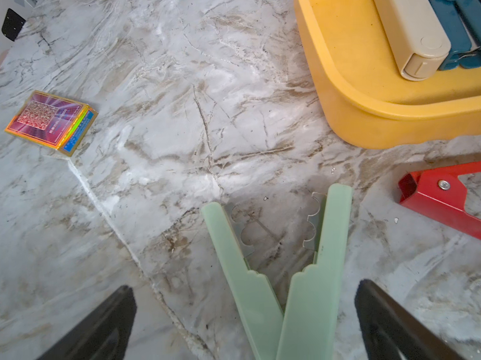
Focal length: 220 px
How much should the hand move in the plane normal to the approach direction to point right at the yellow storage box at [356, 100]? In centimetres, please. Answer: 7.1cm to the right / 6.1cm up
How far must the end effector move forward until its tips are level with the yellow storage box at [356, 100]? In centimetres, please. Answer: 7.7cm
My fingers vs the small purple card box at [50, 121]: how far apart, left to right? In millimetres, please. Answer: 216mm to the left
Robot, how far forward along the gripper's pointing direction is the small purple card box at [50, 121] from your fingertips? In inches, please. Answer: 7.3in
